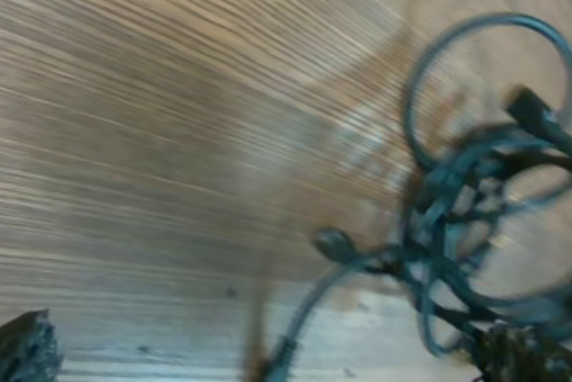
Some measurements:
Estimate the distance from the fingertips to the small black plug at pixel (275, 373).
approx 17.1 centimetres
